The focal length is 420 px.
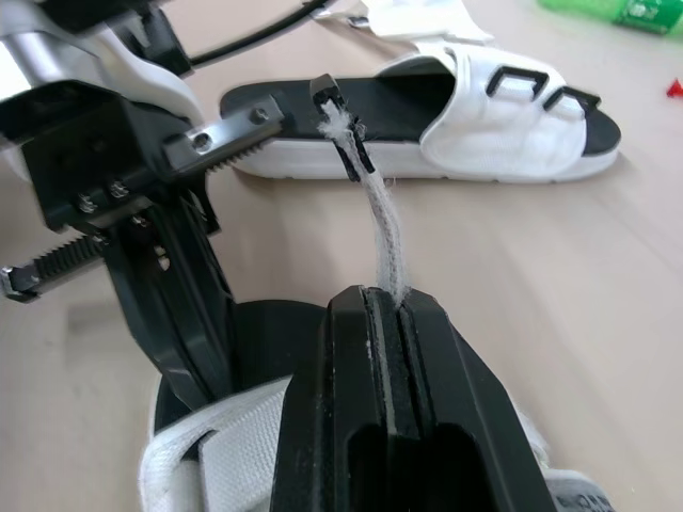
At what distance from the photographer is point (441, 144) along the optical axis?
0.754ft

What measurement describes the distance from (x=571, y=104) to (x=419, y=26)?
138 mm

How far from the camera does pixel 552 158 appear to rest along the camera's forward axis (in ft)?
0.827

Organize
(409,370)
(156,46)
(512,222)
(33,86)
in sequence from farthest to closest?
1. (512,222)
2. (156,46)
3. (33,86)
4. (409,370)

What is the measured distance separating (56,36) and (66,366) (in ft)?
0.392

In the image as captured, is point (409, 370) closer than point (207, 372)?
Yes

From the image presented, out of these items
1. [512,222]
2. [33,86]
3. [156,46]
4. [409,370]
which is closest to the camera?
[409,370]

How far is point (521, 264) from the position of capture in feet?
0.721

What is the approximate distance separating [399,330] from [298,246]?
0.470 ft

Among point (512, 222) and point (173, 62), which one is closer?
point (173, 62)

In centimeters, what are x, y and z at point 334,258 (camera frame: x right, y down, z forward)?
(-0.3, -0.1, 20.7)

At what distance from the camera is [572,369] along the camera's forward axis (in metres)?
0.180

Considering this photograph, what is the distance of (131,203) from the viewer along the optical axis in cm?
11.9

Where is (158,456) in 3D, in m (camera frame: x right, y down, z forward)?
(-0.046, 0.049, 0.102)

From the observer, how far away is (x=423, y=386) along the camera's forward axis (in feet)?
0.200

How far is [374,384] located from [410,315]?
16 millimetres

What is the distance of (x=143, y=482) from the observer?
10.2cm

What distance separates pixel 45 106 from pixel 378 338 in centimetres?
10.5

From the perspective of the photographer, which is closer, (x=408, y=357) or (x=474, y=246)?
(x=408, y=357)

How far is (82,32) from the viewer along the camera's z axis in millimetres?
108

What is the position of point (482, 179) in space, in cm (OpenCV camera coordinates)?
(8.9, -5.0, 25.6)

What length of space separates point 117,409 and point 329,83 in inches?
5.35

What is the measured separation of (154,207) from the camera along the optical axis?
130mm
